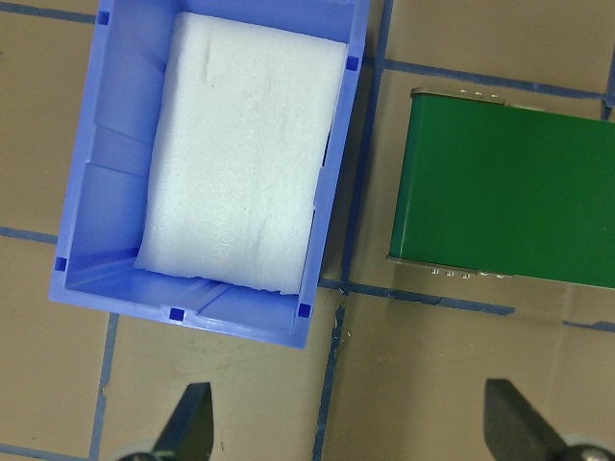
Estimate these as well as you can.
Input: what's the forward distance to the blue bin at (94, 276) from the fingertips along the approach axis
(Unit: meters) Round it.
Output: 0.22 m
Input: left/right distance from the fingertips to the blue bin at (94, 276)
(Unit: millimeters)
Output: left 196 mm
